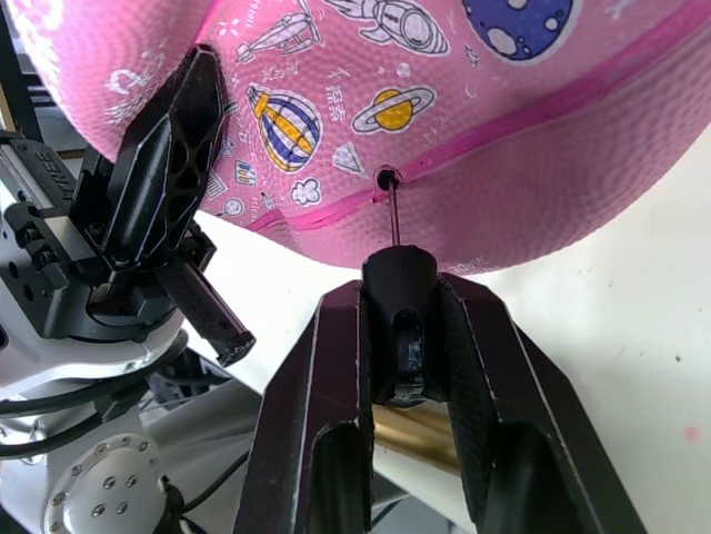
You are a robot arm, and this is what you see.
Which is further off, pixel x=339, y=216 or pixel x=492, y=318?
Pixel x=339, y=216

For this image, determine the depth of pixel x=589, y=92. (Unit: m) No need to be exact.
0.08 metres

How far does the camera sit from pixel x=128, y=110? (Unit: m) No need to be exact.
0.11 metres

depth from camera for pixel x=672, y=50
(Unit: m) No need to be exact.
0.07 metres

What's the z-distance of pixel x=330, y=235 from the camera? (Unit: m) No need to be exact.
0.13 metres

How far back from the lens is pixel x=486, y=121? (Unit: m) No need to be exact.
0.09 metres

Roughly how far is pixel x=128, y=110 from pixel x=330, y=235 in the actual scene? (Unit: m) No need to be exact.
0.06 metres

